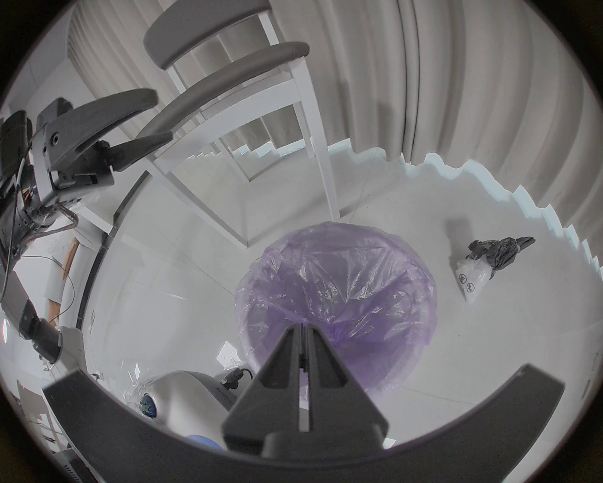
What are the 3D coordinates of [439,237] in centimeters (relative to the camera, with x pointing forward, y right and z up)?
(37.5, 39.6, 1.2)

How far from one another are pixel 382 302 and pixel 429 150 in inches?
23.52

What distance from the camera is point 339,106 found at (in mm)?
522

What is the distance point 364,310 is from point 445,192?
20.97 inches

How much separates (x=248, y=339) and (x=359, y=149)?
70.4 centimetres

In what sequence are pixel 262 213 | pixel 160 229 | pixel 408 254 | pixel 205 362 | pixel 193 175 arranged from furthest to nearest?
1. pixel 193 175
2. pixel 160 229
3. pixel 262 213
4. pixel 205 362
5. pixel 408 254

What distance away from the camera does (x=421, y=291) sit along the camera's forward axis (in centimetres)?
15.0

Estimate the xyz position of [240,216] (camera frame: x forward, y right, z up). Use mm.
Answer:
(650, -255, 106)

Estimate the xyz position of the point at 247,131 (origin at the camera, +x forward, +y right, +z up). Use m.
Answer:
(0.765, -0.294, 0.603)

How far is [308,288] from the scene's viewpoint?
9.70 inches

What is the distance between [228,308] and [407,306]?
49.5 centimetres

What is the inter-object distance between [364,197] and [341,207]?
0.289 ft

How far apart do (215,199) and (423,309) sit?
906 millimetres

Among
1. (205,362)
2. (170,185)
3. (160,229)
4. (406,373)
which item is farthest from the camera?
(160,229)

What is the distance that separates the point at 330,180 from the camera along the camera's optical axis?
37.4 cm

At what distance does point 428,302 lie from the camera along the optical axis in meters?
0.144

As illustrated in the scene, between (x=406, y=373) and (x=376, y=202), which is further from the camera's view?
(x=376, y=202)

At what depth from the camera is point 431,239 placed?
0.382 m

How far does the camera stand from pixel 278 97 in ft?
0.679

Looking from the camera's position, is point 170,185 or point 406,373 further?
point 170,185

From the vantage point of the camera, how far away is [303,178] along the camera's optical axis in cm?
64.3

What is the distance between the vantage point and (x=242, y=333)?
0.604 feet

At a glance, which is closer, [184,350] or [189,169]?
[184,350]
